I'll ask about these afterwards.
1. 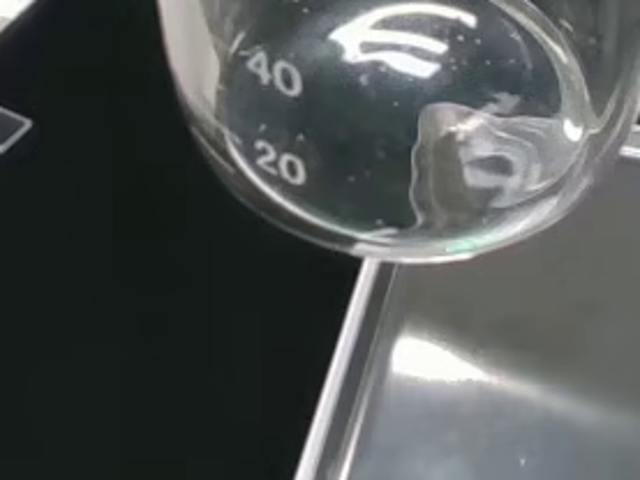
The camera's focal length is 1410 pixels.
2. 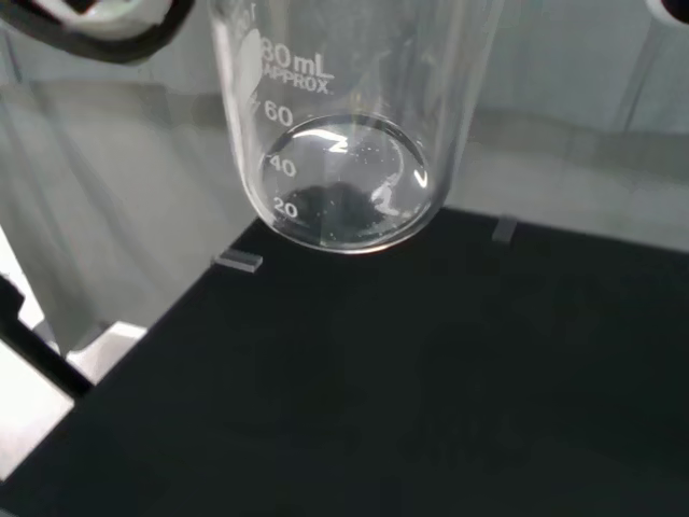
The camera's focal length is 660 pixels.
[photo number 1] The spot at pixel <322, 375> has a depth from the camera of 44.2 cm.
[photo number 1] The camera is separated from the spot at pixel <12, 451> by 42.7 cm.
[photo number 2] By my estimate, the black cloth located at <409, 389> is 48.7 cm from the camera.
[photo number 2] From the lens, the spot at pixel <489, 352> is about 51.5 cm away.
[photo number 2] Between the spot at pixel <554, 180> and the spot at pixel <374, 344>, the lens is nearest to the spot at pixel <374, 344>.
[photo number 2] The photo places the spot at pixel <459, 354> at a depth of 51.5 cm.
